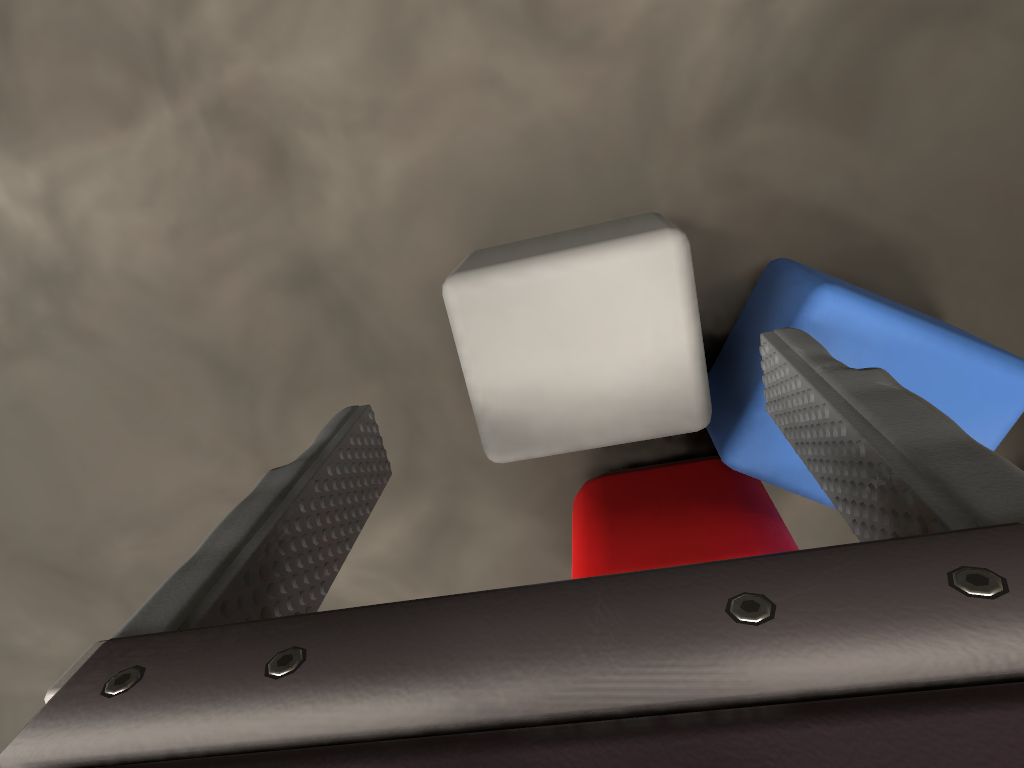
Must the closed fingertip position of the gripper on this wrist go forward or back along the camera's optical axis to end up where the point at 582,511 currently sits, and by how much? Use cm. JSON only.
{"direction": "forward", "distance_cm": 5.5}

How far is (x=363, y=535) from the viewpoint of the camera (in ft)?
0.95

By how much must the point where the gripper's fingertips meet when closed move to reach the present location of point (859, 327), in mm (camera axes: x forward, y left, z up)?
(-1, -85, 23)

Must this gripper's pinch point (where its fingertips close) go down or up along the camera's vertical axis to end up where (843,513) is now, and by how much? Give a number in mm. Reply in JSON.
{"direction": "down", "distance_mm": 19}

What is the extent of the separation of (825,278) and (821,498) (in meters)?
0.07

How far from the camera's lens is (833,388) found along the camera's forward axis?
0.13m

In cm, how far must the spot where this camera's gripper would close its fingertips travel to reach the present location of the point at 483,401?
3.0

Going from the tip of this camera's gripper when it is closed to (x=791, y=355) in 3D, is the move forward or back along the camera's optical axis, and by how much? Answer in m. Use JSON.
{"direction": "back", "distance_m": 0.033}

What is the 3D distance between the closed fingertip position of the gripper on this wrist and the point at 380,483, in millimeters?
57

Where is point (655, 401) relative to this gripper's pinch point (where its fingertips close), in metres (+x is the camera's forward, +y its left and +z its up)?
(0.013, -0.029, 0.002)

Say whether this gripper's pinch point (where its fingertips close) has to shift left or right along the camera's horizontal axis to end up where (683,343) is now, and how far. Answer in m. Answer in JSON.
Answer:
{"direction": "right", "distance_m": 0.036}

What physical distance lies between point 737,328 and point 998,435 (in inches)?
3.29

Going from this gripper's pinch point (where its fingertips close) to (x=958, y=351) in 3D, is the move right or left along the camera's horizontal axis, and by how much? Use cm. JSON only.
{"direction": "right", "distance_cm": 11.3}

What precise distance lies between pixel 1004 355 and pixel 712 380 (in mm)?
86

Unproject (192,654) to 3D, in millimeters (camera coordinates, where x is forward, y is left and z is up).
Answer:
(77, 38, -32)

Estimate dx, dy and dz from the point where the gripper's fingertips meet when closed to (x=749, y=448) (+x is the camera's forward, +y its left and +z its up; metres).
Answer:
(0.015, -0.059, -0.013)

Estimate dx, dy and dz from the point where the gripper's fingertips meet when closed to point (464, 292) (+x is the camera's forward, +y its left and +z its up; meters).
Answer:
(0.006, 0.029, 0.034)

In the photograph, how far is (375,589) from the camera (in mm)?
300

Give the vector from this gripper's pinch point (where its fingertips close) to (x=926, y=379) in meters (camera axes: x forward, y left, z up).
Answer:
(0.003, -0.106, 0.008)

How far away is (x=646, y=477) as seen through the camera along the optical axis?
0.803 feet
